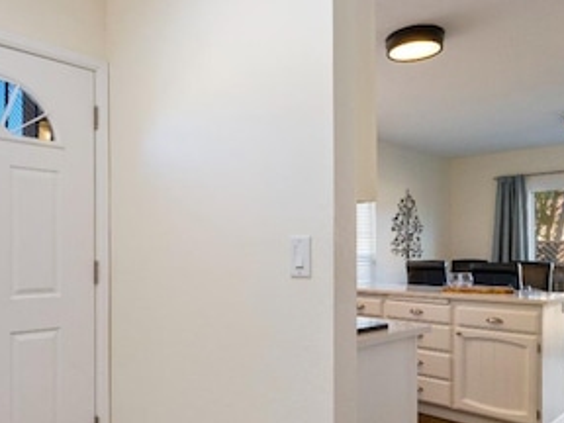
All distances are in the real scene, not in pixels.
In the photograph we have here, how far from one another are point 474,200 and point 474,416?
397 cm

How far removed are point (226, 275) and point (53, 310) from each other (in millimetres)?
912

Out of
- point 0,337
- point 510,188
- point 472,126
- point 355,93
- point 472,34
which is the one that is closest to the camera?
point 355,93

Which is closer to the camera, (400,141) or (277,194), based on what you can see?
(277,194)

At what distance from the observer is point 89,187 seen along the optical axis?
2284 millimetres

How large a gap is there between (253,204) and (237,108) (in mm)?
356

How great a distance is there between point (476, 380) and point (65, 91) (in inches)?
124

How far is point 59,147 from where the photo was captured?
7.16 feet

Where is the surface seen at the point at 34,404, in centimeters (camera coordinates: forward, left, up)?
(202, 110, -86)

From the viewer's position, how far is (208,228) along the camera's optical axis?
73.9 inches

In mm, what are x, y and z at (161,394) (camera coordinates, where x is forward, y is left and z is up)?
(2033, 526, -789)

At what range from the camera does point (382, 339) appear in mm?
1829

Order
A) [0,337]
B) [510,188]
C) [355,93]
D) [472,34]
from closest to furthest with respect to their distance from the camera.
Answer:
[355,93]
[0,337]
[472,34]
[510,188]

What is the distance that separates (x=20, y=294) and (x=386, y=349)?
153 centimetres

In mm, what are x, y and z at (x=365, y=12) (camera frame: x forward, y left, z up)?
(1826, -266, 676)

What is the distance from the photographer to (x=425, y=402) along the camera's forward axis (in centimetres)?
380

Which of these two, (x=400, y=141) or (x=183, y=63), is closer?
(x=183, y=63)

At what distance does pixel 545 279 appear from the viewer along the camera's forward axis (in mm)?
5173

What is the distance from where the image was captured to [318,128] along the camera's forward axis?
5.06ft

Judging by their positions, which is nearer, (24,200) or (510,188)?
(24,200)

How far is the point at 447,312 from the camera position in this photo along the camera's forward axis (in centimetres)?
370

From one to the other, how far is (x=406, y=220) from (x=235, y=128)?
4.94m

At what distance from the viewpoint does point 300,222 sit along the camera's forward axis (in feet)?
5.17
